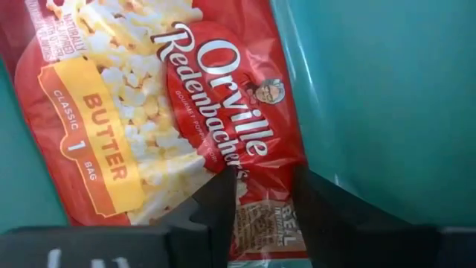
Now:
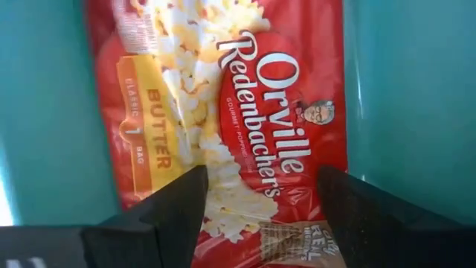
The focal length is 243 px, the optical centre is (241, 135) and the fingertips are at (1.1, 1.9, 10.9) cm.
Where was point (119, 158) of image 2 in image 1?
[67, 181]
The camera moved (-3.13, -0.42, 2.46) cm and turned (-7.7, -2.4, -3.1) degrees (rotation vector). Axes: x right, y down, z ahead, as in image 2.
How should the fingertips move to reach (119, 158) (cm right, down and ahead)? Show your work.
Same point in image 1: (67, 181)
Lens distortion: small
With the camera's turn undone = (67, 181) rotated by (7.7, 2.4, 3.1) degrees = (83, 138)
Parallax in x = 83 − 119 = -36 px
Pixels from centre = 83 − 241 = -158 px
Depth = (focal length × move right − pixels from centre × move ahead) ÷ parallax = (243 × (-3.13) − (-158) × 2.46) ÷ (-36) = (-760.59 − (-388.68)) ÷ (-36) = -371.91 ÷ (-36) = 10.3 cm
Right of the camera = (x − centre x) × depth ÷ focal length = (119 − 241) × 10.3 ÷ 243 = -5.2 cm
Down from the camera = (y − centre y) × depth ÷ focal length = (158 − 135) × 10.3 ÷ 243 = 1.0 cm
From the fingertips = (right, down, depth) − fingertips = (-5.2, 1.0, 10.3) − (1.1, 1.9, 10.9) = (-6.3, -0.9, -0.6) cm
Between the fingers? no
